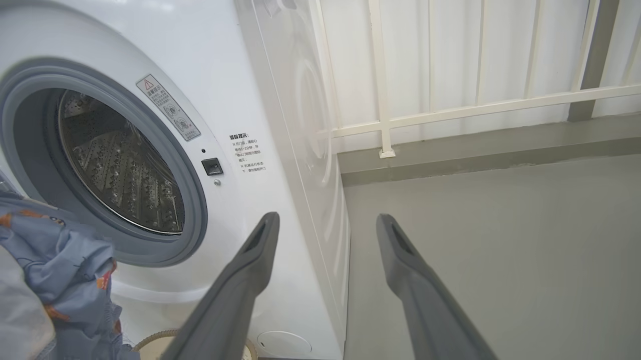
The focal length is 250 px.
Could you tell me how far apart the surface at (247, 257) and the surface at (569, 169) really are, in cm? 121.5 centimetres
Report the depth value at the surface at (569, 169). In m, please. 0.860 metres
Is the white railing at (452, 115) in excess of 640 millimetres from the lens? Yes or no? yes
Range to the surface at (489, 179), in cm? 92.2 centimetres
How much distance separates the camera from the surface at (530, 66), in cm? 88.0 centimetres
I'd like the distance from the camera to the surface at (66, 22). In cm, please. 23.7 centimetres
